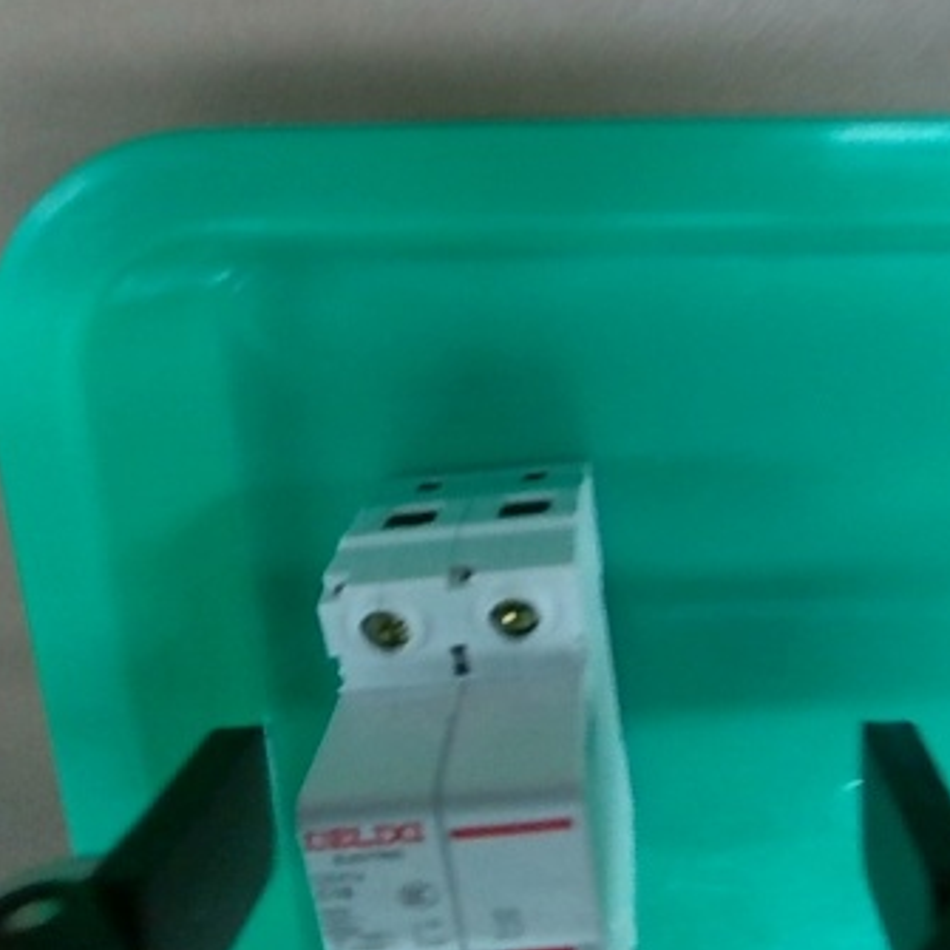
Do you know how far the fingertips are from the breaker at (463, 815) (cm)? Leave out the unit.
3.6
